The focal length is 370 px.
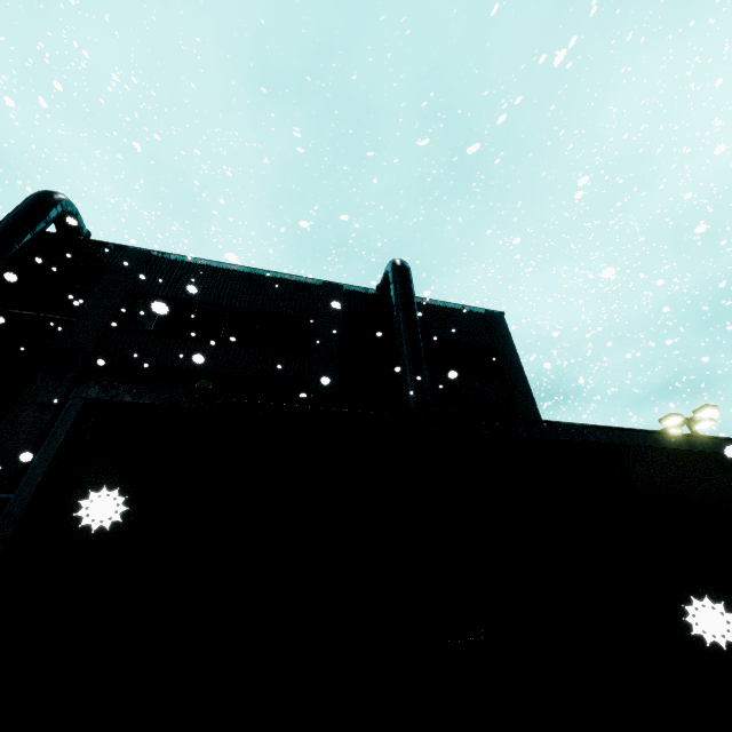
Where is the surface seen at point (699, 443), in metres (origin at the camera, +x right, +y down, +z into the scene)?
(4.01, 0.93, 4.40)

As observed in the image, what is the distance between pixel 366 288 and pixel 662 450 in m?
13.6

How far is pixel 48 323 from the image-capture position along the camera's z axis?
1206cm

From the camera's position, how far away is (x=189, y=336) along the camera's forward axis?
13039 millimetres

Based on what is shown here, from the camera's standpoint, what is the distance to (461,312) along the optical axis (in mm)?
17594

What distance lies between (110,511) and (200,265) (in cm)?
1606

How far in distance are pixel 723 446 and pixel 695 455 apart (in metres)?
0.51

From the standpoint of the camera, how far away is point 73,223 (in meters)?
6.93

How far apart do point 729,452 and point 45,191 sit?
1960cm

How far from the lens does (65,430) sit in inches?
120

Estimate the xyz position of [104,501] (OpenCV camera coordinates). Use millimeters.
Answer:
(-932, 483, 1305)

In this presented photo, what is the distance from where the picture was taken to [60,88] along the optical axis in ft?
21.2

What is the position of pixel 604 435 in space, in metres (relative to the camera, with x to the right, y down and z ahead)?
(2.72, 0.79, 4.18)

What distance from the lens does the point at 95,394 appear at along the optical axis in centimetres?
329

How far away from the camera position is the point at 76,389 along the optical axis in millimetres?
3311

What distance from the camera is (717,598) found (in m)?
3.26
